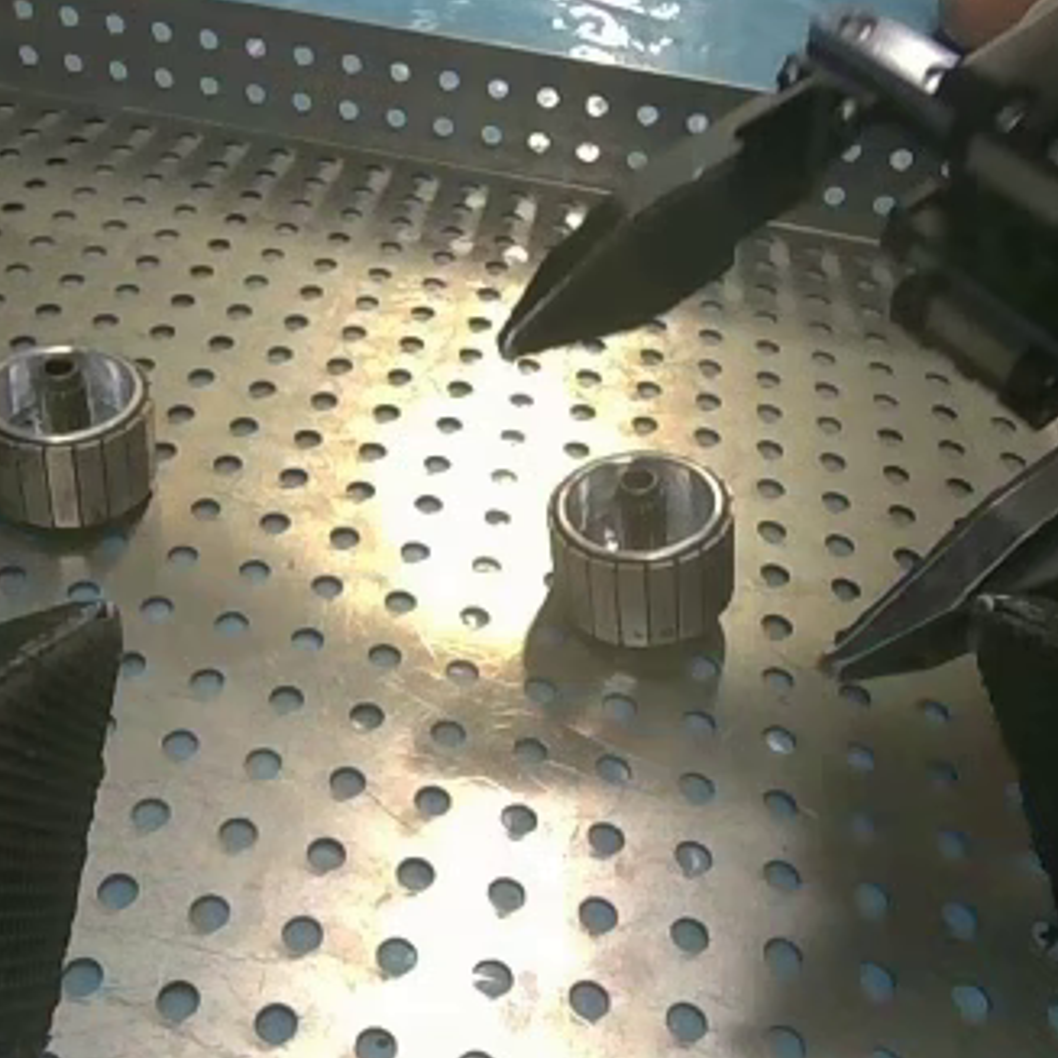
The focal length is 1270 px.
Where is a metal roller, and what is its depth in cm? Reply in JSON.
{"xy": [642, 522], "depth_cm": 25.5}
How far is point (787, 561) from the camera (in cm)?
27.6
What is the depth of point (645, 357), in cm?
33.3
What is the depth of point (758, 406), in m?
0.316
